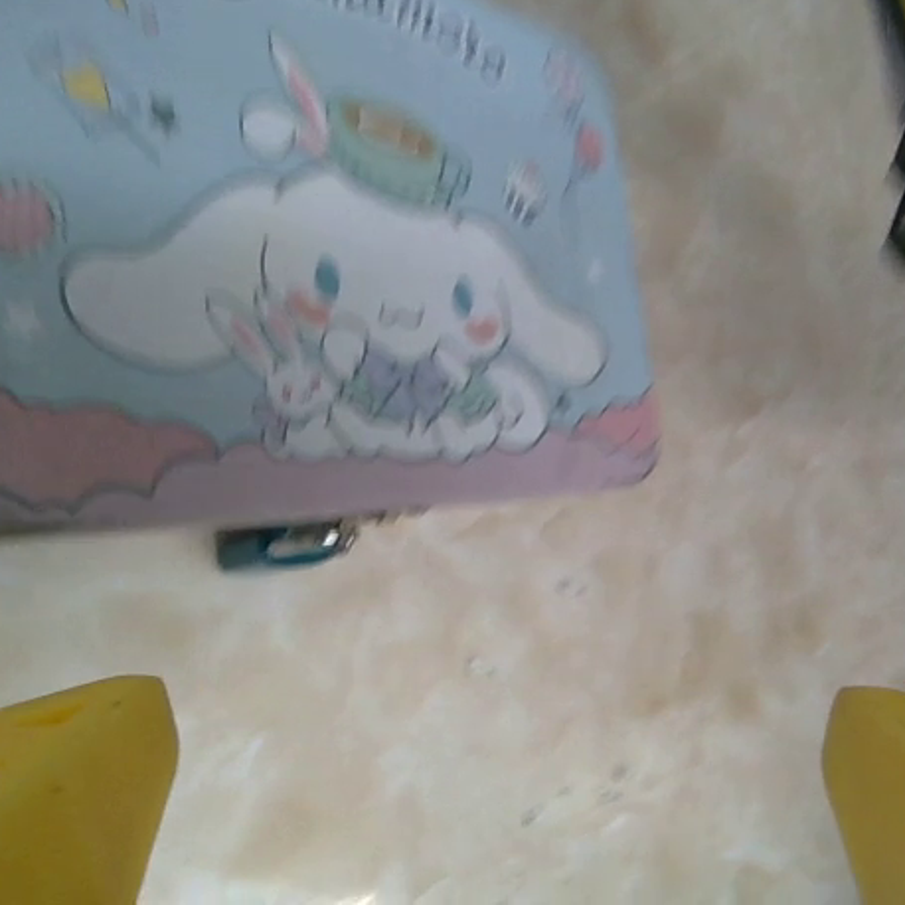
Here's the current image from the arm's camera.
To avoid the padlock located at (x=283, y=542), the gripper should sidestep right.
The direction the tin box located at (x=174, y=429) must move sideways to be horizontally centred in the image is right.
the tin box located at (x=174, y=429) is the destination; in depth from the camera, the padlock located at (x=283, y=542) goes closer
